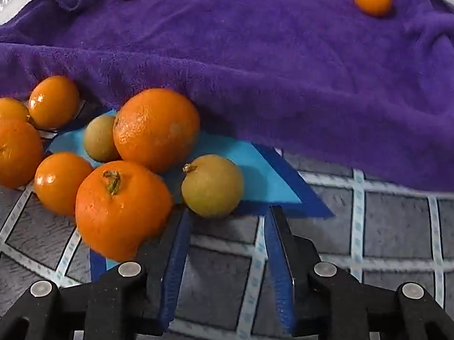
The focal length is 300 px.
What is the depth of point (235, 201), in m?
0.12
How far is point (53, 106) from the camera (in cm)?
15.0
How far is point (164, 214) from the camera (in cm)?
10.5
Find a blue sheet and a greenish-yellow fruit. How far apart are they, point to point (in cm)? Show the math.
Blue sheet: at (260, 177), depth ~ 13.9 cm
Greenish-yellow fruit: at (213, 185), depth ~ 11.4 cm
Difference across the image ~ 2.1 cm
Depth difference = 13.9 - 11.4 = 2.5 cm
Total distance = sqrt(difference across the image**2 + depth difference**2) = sqrt(2.1**2 + 2.5**2) = 3.3 cm
